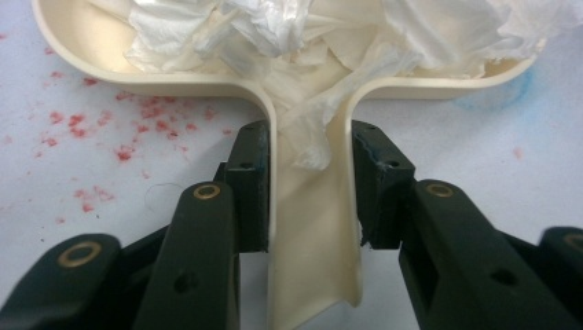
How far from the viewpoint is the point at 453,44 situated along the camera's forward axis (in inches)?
3.49

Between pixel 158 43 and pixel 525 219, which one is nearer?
pixel 158 43

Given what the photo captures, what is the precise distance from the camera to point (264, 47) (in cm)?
8.0

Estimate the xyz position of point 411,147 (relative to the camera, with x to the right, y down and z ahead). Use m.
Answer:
(0.046, -0.007, 0.115)

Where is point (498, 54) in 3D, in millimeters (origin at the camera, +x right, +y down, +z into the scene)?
(62, -33, 88)

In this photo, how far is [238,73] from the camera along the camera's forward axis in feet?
0.306

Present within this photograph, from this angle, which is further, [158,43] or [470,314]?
[158,43]

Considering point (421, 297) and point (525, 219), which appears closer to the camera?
point (421, 297)

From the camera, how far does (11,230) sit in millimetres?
99

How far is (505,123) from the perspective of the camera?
0.393 feet

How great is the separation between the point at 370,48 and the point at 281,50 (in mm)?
32

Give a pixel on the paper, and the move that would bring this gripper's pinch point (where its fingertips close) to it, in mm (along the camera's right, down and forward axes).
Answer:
(275, 26), offset (-9, -31, -30)

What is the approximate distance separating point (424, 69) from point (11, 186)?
0.469ft

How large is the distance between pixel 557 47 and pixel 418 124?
73 millimetres

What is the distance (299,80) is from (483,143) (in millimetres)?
78

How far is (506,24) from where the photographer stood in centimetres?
8.5

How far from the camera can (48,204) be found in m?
0.101

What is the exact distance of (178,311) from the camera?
0.042m
